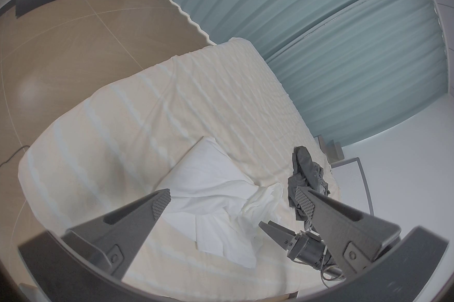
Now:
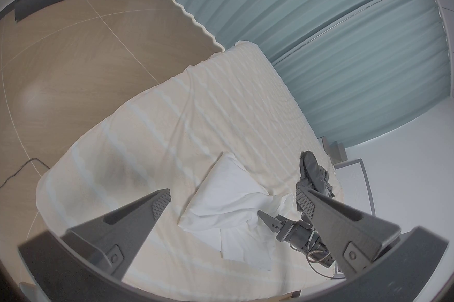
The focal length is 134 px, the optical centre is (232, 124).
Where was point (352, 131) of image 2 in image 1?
[349, 129]
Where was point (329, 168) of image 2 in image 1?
[325, 166]
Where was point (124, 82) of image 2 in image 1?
[116, 76]
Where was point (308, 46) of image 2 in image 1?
[302, 42]
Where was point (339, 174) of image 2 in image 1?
[336, 173]
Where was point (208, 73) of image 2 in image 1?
[194, 61]
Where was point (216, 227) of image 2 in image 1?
[189, 212]
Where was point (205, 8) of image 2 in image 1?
[201, 7]
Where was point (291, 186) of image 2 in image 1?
[282, 180]
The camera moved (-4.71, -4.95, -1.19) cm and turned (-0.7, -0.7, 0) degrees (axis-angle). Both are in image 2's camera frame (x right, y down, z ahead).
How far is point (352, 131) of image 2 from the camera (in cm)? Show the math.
In image 1: (349, 129)
Lens distortion: too large to triangulate
Estimated depth: about 153.9 cm
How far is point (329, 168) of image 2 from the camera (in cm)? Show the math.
In image 1: (325, 166)
Lens distortion: too large to triangulate
Estimated depth: about 136.0 cm
